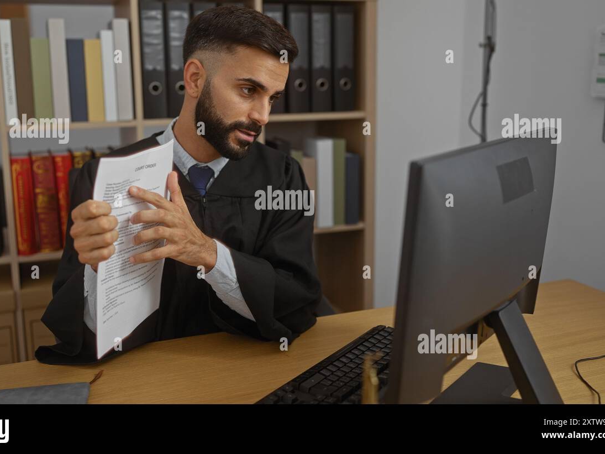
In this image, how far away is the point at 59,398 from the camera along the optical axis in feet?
3.65

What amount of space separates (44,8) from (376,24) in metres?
1.34

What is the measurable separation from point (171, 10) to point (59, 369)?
5.00ft

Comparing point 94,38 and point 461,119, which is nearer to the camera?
point 94,38

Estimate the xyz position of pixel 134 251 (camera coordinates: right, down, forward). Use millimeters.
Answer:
(-297, 43, 1113)

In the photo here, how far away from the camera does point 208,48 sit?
165 centimetres

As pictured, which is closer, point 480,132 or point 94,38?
point 94,38

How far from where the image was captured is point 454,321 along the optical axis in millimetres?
932

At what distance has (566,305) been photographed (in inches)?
66.1

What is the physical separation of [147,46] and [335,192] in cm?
97

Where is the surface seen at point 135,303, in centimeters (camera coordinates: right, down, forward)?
(-31, 14, 117)

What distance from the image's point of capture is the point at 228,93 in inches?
64.3

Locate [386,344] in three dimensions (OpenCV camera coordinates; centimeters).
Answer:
(18, 25, 136)

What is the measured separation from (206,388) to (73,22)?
1.92 metres

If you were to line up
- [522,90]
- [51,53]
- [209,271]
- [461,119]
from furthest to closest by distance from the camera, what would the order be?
[461,119] → [522,90] → [51,53] → [209,271]

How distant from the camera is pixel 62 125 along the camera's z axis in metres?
2.25

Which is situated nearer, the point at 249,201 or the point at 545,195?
the point at 545,195

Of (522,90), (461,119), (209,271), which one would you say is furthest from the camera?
(461,119)

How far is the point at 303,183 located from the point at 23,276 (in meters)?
1.29

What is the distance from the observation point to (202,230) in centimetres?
164

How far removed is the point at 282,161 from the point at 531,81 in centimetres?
132

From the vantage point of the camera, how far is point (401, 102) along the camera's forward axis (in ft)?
10.1

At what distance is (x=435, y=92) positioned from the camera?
3.14 m
